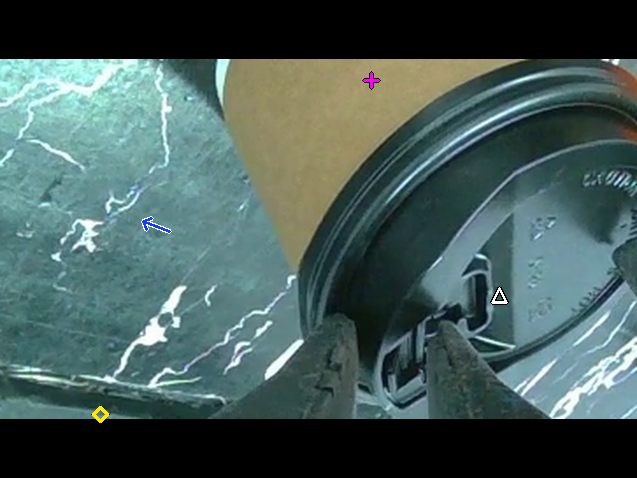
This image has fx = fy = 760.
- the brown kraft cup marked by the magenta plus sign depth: 15.2 centimetres.
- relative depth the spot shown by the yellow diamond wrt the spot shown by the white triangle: 12.3 centimetres.
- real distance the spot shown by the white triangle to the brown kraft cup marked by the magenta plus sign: 5.2 centimetres.
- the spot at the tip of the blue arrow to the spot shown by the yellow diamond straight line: 8.8 centimetres.
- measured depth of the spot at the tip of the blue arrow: 23.3 centimetres.
